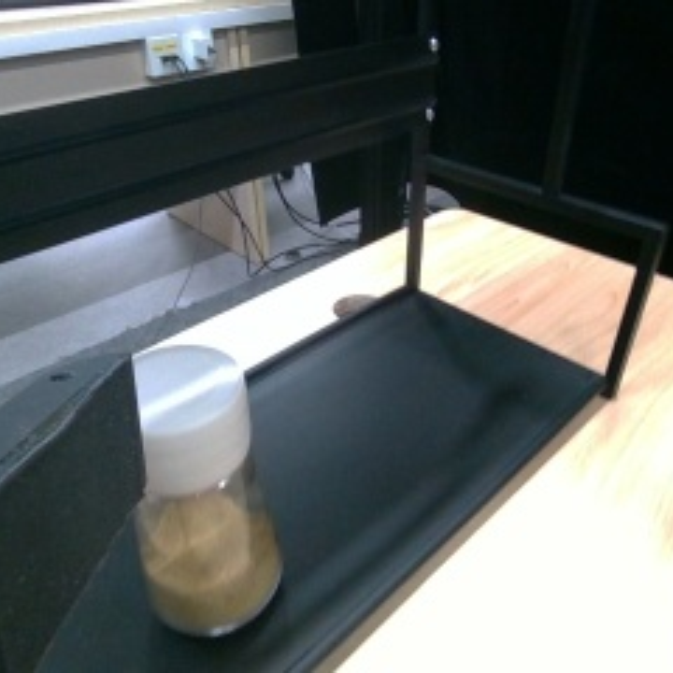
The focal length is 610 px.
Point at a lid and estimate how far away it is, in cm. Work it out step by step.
Position in the image: (192, 388)
Endpoints: (186, 345), (202, 490)
Size in pixels = sqrt((202 - 186)^2 + (490 - 345)^2) = 146 px
Actual size: about 6.0 cm
Depth = focal length * actual size / size in pixels = 610 * 6.0 / 146 = 25.1 cm
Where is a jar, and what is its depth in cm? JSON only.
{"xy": [203, 522], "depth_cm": 24.8}
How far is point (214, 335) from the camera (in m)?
0.535
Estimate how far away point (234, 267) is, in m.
1.990
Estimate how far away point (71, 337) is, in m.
1.667
